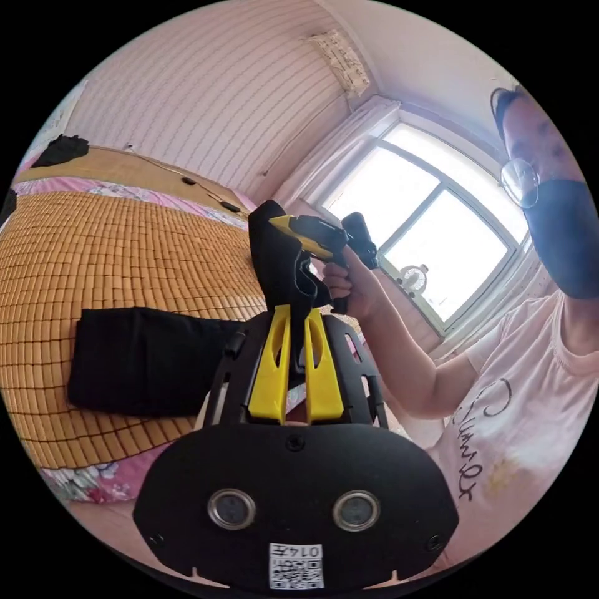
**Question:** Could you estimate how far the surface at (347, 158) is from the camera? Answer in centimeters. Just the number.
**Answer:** 193.3

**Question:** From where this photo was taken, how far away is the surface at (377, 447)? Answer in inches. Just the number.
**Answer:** 1.7

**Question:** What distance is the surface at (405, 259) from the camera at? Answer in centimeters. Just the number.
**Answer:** 182.5

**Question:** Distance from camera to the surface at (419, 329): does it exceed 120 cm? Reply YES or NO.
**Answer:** YES

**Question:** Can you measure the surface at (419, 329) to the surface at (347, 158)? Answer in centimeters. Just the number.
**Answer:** 245.1

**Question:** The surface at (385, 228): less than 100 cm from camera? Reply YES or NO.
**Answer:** NO

